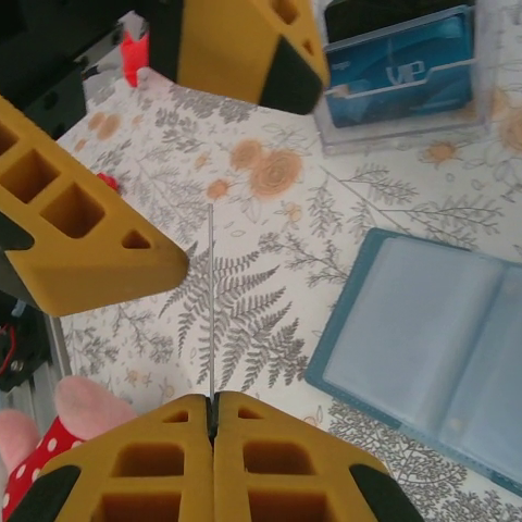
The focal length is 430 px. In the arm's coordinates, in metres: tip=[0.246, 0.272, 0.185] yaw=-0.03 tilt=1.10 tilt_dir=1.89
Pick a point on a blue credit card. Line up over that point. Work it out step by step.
Blue credit card: pixel (407, 70)
Going straight down, the gripper lands at: (402, 468)
Offset right in the image: about 0.062 m
Offset up in the image: about 0.217 m
Image right, in the arm's axes = (cos(yaw), sin(yaw)) = (cos(-0.03), sin(-0.03)) = (1.000, -0.030)
Image up, in the arm's axes = (-sin(yaw), cos(yaw)) = (0.030, 1.000)
Move = offset right * image right + offset up * image up = 0.062 * (1.000, -0.030) + 0.217 * (0.030, 1.000) = (0.069, 0.215) m
Target = tip + move = (0.246, 0.272) + (0.069, 0.215) = (0.315, 0.487) m
Distance to move = sqrt(0.069^2 + 0.215^2) = 0.226 m
Lined up to begin with (within 0.02 m)? 0.226 >= 0.02, so no
